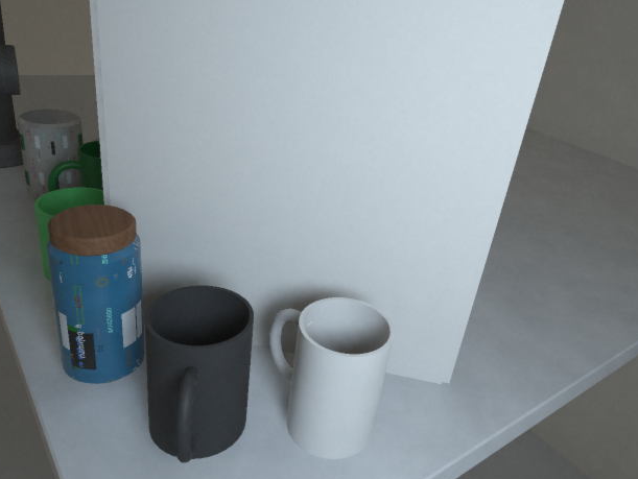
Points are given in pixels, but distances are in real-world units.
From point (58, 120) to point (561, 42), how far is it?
3.957ft

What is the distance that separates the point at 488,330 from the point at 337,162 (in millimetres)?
296

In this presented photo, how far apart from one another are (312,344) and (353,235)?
116mm

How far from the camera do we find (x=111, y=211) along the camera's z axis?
45.1cm

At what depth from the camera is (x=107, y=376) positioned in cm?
46.8

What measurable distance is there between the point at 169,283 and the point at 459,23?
346 millimetres

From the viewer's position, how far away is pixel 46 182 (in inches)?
29.13

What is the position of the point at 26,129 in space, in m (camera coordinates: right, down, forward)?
(-0.369, -0.139, 0.709)

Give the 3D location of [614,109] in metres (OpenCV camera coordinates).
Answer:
(0.723, -0.319, 1.280)

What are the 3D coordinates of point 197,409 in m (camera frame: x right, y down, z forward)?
(-0.086, 0.122, 0.395)

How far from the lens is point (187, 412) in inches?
13.95

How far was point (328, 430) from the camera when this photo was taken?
1.366 feet

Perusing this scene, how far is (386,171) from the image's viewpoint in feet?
1.428

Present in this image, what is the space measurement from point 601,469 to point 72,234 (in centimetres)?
160.2

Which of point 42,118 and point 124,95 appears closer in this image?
point 124,95

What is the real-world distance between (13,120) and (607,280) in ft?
2.966

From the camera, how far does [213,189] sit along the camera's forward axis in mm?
473

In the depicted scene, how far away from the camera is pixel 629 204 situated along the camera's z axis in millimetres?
1035

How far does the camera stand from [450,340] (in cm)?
49.6
